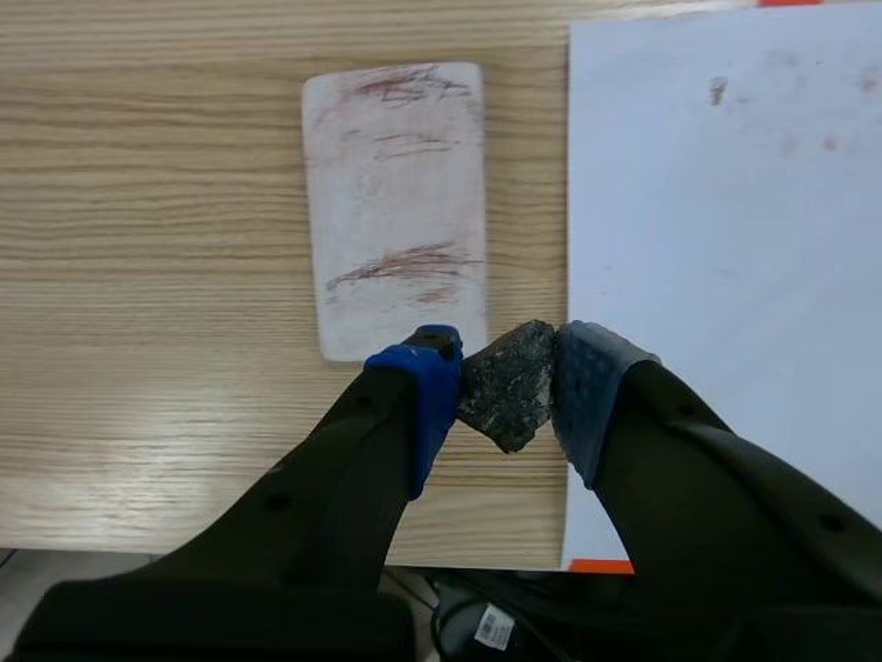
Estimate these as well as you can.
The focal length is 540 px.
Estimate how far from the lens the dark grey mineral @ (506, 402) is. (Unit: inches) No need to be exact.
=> The dark grey mineral @ (506, 402) lies at roughly 5 in from the camera.
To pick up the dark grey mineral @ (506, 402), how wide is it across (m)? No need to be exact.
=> In reality, the dark grey mineral @ (506, 402) is 0.02 m wide.
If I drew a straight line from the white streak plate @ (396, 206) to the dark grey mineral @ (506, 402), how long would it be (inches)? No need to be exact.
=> A string stretched from the white streak plate @ (396, 206) to the dark grey mineral @ (506, 402) would measure 3 in.
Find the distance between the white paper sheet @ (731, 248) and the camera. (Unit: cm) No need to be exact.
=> The camera is separated from the white paper sheet @ (731, 248) by 19 cm.
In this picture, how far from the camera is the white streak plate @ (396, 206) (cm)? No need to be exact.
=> The white streak plate @ (396, 206) is at a depth of 18 cm.
